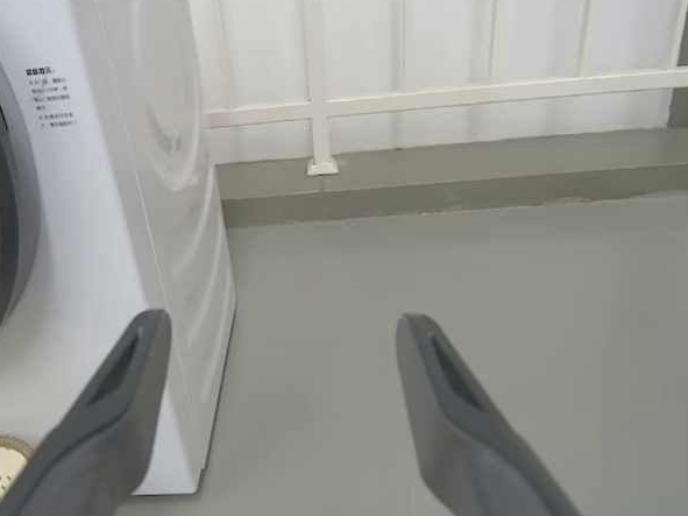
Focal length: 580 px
What distance is the white railing located at (569, 85) from the camera at?
Answer:
It's about 1211 mm away.
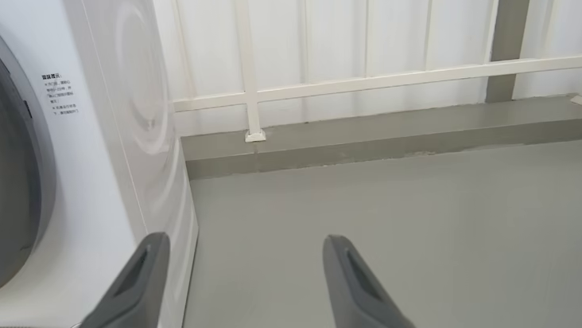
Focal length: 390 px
What distance is the low concrete kerb located at (442, 133) from the camera at?
Answer:
It's about 1252 mm away.
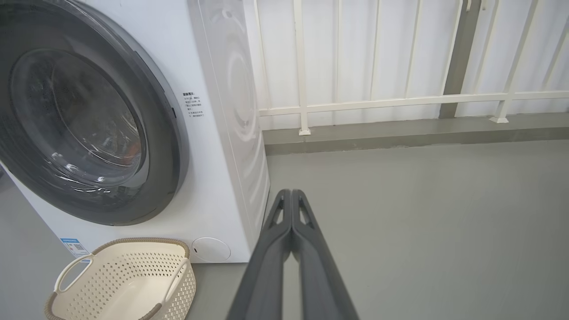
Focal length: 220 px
What distance is point (382, 169) from the camera at?
Answer:
It's about 980 mm away.
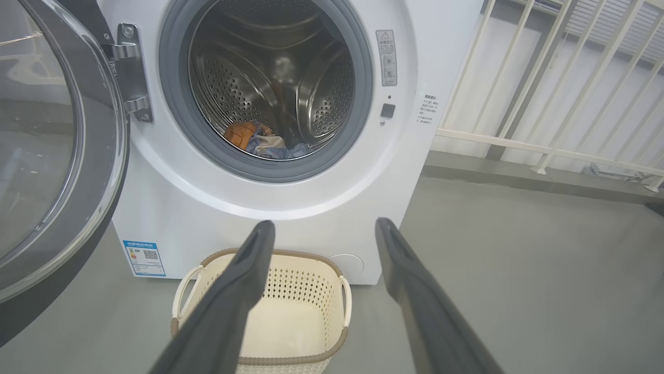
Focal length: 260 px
What distance is point (510, 264) from the camera at?
Answer:
It's about 820 mm away.
